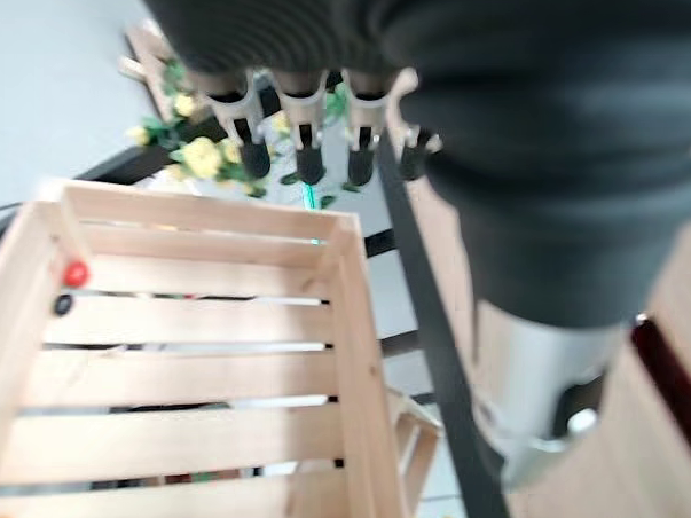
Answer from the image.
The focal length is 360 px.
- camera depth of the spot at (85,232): 446 millimeters
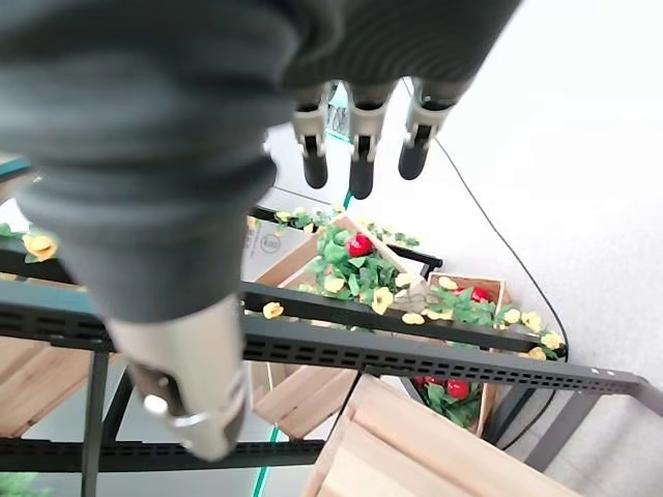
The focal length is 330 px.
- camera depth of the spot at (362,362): 402 millimeters
